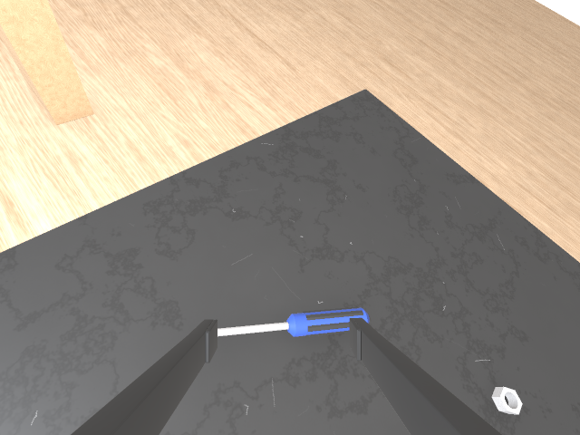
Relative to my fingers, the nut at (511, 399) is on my right.
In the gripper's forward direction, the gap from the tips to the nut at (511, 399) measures 2.6 cm.
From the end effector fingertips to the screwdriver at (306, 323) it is 2.0 cm.
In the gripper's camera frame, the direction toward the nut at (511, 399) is down.
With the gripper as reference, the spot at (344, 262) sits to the right.
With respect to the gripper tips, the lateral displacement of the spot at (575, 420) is 18.5 cm right.
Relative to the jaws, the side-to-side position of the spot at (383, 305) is 6.7 cm right.
